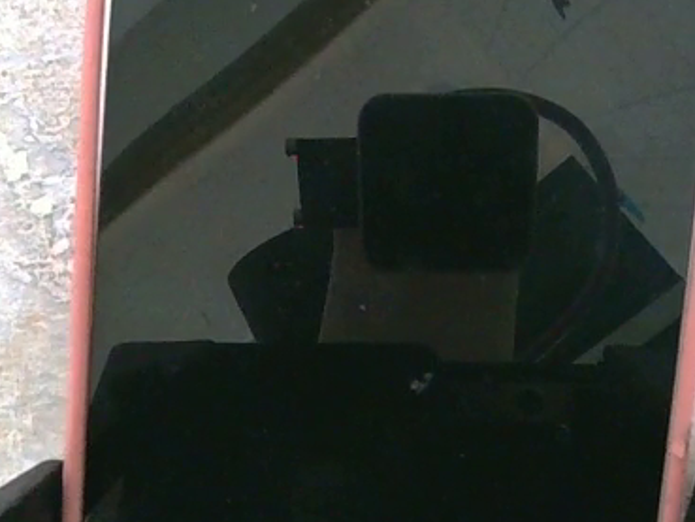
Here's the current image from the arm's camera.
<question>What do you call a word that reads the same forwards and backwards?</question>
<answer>A palindrome</answer>
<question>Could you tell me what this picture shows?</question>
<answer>A glossy, dark-screened device that looks like a phone with reddish edges lies on a pale, speckled surface, with dark shapes including a rounded square and a curved cable reflected in its screen.</answer>
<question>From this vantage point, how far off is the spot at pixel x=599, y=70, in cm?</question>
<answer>Maybe 8.3 centimetres.</answer>
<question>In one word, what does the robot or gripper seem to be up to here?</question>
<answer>Grasping</answer>
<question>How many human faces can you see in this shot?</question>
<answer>There are no human faces in view.</answer>
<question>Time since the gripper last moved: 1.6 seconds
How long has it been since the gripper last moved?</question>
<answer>1.6 seconds</answer>
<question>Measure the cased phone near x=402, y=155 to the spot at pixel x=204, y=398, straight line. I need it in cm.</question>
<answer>Roughly 3.7 centimetres.</answer>
